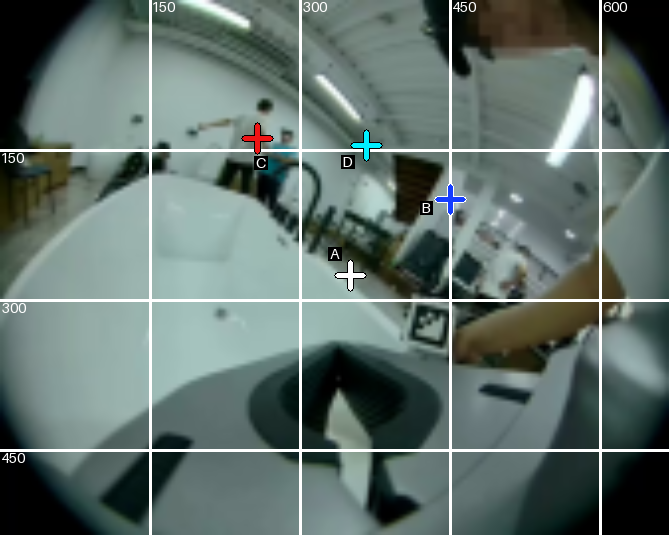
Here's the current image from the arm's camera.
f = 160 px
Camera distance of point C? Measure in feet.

around 5.5 ft

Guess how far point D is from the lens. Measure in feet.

around 12.3 ft

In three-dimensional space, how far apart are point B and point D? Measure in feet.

around 9.0 ft

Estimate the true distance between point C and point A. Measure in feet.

around 8.0 ft

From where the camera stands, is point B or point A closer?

point A

